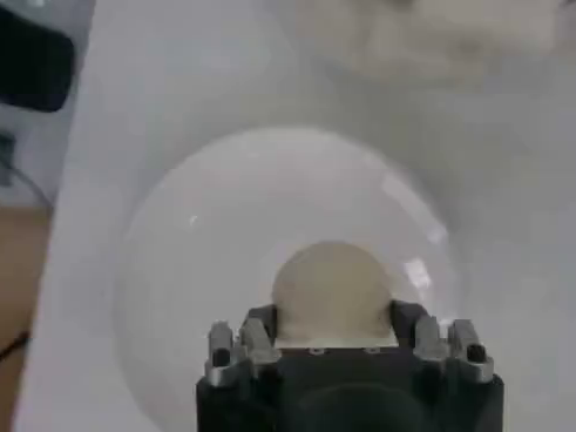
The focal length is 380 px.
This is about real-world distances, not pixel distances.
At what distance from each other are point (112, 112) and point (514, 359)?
459 mm

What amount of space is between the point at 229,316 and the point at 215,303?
17 millimetres

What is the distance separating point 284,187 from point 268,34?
0.15 meters

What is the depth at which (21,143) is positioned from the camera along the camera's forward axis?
2.703 feet

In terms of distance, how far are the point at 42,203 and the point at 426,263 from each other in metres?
0.82

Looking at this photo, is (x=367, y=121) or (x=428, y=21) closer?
(x=428, y=21)

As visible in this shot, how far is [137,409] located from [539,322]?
402 mm

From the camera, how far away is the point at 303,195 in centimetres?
35.6

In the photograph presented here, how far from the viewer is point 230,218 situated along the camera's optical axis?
1.152 ft

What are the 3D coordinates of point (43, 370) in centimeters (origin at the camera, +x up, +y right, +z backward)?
(-13.5, -21.3, -34.6)

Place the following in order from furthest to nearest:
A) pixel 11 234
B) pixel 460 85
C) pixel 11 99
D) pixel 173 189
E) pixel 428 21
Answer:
pixel 11 234 > pixel 11 99 > pixel 460 85 > pixel 173 189 > pixel 428 21

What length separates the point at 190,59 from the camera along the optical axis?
0.36 m

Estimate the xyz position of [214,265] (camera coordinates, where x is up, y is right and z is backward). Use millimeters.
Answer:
(-45, -66, -351)

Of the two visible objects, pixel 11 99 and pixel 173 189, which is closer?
pixel 173 189

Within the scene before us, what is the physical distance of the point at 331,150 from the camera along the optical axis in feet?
1.13

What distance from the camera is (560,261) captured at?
37.9 centimetres

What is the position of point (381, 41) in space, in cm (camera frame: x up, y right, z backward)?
(11.0, 5.9, -23.8)

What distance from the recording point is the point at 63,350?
0.35 meters

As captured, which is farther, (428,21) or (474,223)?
(474,223)

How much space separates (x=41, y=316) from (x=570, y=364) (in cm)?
51.9

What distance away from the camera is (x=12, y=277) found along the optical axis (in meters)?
1.05

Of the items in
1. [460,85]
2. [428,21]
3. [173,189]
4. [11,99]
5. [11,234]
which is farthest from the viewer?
[11,234]

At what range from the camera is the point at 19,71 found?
2.500 feet
